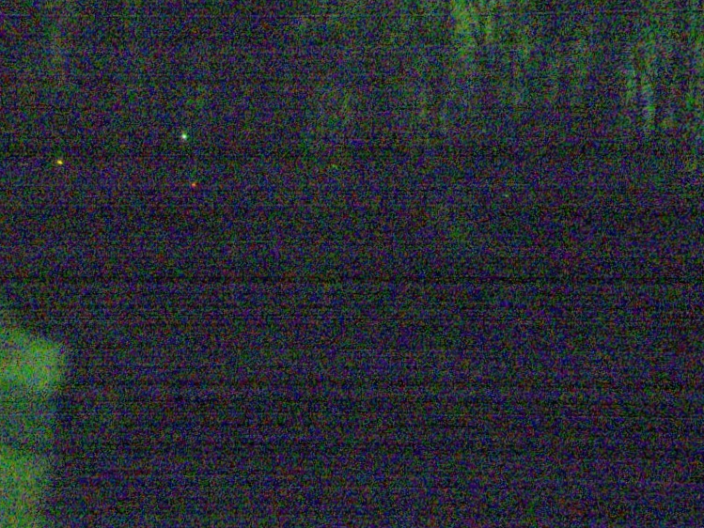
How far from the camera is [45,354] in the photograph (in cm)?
676

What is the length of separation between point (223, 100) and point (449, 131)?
6.74ft

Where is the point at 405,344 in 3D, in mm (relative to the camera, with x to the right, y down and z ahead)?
(353, 539, 6621)

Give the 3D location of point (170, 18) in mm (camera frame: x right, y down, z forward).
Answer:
(-3009, -3912, 14965)

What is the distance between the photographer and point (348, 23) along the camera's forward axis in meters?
8.22

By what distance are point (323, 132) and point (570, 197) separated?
11.6 m

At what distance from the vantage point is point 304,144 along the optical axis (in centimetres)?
825

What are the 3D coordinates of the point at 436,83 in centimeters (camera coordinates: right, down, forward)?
(61, -130, 703)

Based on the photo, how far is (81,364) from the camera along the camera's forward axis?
21.8ft

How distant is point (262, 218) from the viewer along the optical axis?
693 cm

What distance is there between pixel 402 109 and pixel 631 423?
9.20ft

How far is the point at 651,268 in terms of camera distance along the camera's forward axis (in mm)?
11117

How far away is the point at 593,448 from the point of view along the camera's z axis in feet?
23.2

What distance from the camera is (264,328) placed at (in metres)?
7.55

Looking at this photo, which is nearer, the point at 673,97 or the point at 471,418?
the point at 471,418

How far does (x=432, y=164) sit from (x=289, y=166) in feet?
3.79

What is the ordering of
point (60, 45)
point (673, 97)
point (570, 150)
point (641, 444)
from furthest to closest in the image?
point (673, 97), point (570, 150), point (60, 45), point (641, 444)

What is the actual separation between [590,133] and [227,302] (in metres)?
12.5

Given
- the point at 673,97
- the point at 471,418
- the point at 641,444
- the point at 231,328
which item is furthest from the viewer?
the point at 673,97

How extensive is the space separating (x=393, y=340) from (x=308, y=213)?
48.1 inches

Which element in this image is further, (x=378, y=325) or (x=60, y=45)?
(x=60, y=45)

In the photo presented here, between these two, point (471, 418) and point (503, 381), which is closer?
point (471, 418)

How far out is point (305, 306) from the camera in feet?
20.6
